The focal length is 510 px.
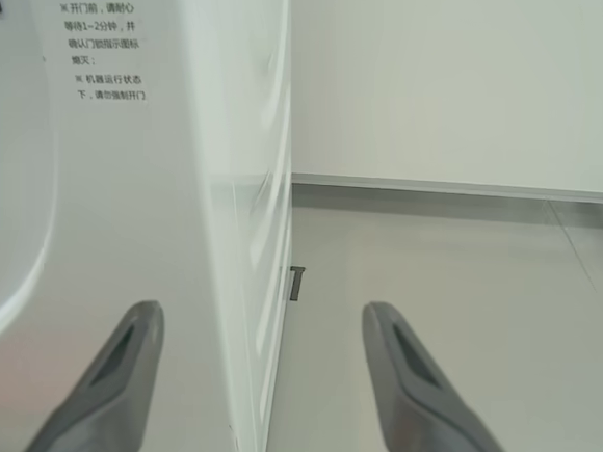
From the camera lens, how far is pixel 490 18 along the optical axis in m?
0.71

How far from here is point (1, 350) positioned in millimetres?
286

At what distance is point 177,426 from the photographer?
0.32 meters

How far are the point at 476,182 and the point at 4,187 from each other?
74.7cm

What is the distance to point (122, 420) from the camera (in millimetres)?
72

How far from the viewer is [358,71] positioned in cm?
76.7

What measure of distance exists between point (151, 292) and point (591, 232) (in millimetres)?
833

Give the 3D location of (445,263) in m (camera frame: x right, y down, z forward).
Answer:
(0.215, 0.058, 0.805)

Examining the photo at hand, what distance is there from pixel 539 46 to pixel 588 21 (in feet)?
0.20

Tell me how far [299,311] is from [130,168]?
0.52 m

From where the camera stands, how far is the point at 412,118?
804 millimetres

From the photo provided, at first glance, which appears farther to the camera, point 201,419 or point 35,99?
point 201,419

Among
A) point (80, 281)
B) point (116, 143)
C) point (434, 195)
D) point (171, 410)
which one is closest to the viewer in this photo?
point (116, 143)

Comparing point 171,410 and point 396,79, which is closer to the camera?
point 171,410

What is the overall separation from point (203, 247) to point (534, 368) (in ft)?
1.76

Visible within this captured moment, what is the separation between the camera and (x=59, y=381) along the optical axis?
0.985 feet

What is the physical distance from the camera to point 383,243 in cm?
84.3

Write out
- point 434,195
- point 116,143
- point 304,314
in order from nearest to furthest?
point 116,143, point 304,314, point 434,195

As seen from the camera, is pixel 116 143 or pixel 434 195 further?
pixel 434 195

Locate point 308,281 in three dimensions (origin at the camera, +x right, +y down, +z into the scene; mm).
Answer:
(9, 81, 759)

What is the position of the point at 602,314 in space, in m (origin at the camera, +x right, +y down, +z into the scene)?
(0.397, 0.119, 0.720)

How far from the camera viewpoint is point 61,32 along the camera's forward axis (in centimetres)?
18.1
